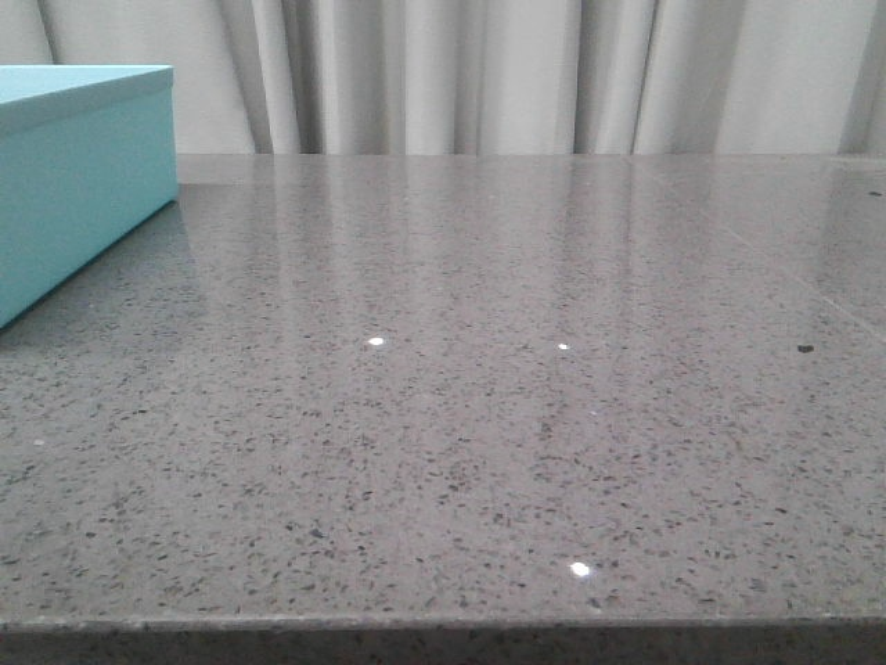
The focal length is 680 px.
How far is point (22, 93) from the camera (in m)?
0.537
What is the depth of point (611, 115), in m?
0.739
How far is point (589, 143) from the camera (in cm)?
77.3
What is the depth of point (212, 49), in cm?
71.1
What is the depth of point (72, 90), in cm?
53.8
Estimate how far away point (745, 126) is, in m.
0.789
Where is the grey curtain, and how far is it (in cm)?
(249, 76), 79.0 cm
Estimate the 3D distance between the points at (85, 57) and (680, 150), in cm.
66.5
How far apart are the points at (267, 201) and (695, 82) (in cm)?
51.5
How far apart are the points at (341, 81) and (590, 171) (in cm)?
29.6
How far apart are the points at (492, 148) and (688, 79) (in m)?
0.224
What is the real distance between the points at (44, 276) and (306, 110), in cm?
54.3
